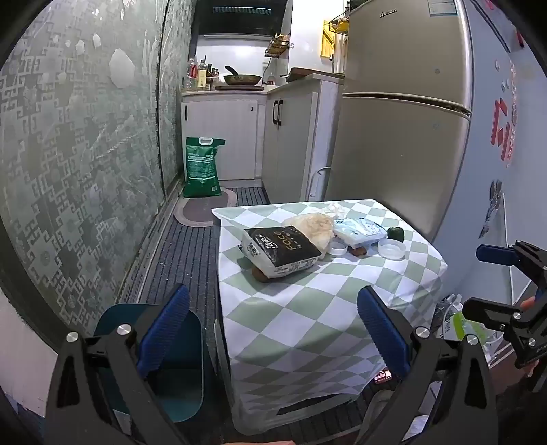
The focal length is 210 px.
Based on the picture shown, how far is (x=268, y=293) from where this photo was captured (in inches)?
7.06

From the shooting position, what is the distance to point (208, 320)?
2.044ft

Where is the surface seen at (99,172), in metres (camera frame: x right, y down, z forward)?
(-0.461, -0.145, 0.408)

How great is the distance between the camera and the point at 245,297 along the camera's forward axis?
0.563ft

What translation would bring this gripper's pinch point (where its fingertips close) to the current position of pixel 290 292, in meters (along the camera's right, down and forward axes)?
(0.017, 0.024, 0.050)

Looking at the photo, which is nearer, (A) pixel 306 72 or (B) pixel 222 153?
(A) pixel 306 72

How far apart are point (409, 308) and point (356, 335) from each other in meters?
0.085

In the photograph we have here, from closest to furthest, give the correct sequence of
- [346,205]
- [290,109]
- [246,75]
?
[346,205] → [290,109] → [246,75]

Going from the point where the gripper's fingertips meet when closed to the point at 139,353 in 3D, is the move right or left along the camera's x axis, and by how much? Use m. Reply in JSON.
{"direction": "left", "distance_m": 0.047}

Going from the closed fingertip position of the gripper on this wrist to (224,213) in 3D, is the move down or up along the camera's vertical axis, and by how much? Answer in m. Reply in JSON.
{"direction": "up", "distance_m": 0.054}

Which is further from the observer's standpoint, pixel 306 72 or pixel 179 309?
pixel 306 72

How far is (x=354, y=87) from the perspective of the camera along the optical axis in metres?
0.433

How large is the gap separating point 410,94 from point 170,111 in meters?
1.325

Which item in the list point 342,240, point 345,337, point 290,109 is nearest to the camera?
point 345,337

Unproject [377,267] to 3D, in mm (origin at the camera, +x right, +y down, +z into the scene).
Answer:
(120, 46, 214)

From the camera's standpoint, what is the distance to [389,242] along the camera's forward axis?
10.15 inches

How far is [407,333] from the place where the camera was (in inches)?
2.54

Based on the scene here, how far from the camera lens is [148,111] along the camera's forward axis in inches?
27.26

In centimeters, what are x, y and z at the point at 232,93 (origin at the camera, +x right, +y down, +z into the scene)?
(-25.9, -88.9, 118.9)

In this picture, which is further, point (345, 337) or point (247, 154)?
point (247, 154)

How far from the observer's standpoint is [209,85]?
47.50 inches

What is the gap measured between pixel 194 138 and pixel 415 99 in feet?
4.393

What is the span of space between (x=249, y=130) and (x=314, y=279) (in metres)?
1.371

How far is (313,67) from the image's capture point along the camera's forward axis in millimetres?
1154

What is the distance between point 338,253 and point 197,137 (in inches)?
54.10

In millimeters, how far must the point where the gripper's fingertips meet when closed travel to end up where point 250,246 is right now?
66

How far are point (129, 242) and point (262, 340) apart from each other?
0.668m
